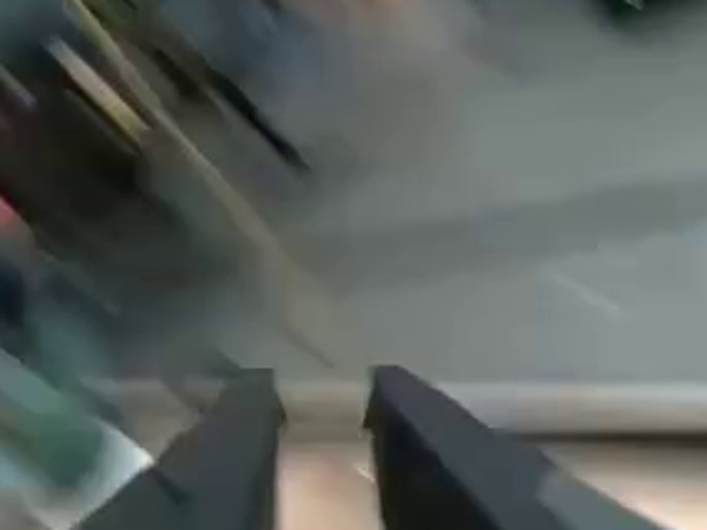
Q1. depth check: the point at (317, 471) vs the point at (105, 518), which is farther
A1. The point at (317, 471)

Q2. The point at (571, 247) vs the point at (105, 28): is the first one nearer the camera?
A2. Yes

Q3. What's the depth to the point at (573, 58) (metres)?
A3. Approx. 2.6 metres

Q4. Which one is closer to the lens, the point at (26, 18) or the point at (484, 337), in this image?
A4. The point at (484, 337)

